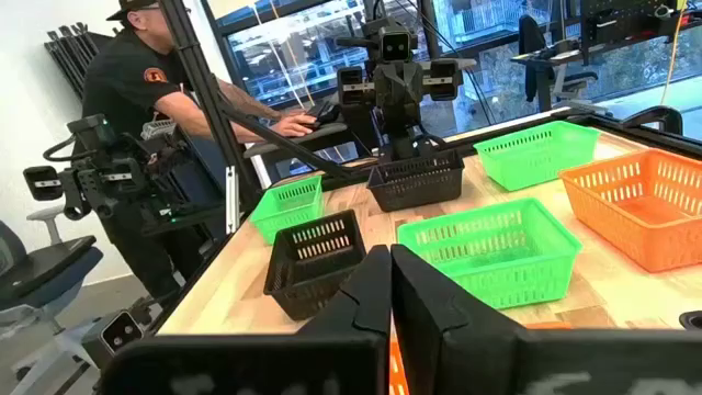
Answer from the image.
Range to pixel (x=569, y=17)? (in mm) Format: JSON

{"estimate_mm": 3200}

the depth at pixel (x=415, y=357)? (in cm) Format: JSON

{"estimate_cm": 7.7}

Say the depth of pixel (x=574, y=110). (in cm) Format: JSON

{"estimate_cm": 75.1}

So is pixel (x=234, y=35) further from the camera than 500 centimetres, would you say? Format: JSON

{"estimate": false}

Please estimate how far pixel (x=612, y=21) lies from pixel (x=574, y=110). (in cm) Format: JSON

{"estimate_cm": 180.3}

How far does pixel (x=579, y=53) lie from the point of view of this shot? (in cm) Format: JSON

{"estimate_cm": 214.3}

